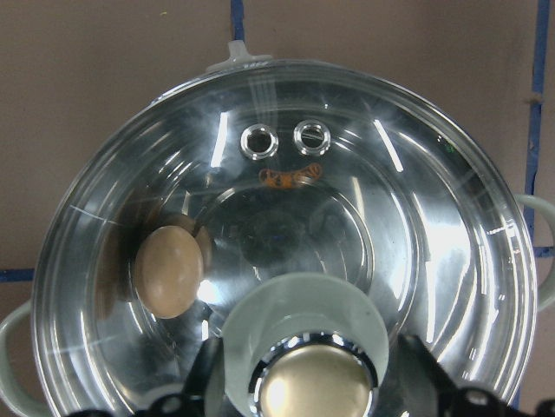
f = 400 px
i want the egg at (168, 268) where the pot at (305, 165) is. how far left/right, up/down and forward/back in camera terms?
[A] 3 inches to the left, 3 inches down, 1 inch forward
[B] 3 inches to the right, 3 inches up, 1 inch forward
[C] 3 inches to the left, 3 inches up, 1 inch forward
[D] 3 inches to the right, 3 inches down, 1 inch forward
[B] 3 inches to the right, 3 inches up, 1 inch forward
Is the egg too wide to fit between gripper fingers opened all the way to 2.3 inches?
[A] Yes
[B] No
[B] No
